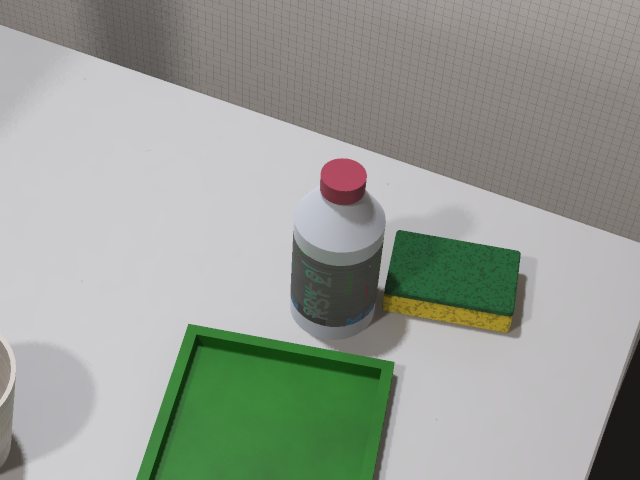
The bottle located at (x=336, y=253) appears at a camera distance of eighty-three centimetres.
The sponge located at (x=452, y=281) sits ninety-one centimetres from the camera.
From the lens, pixel (x=500, y=287) is about ninety centimetres away.
A straight line from the sponge located at (x=452, y=281) to the bottle located at (x=336, y=253) would be twelve centimetres long.
Seen from the camera, pixel (x=501, y=299) lies at a depth of ninety centimetres.
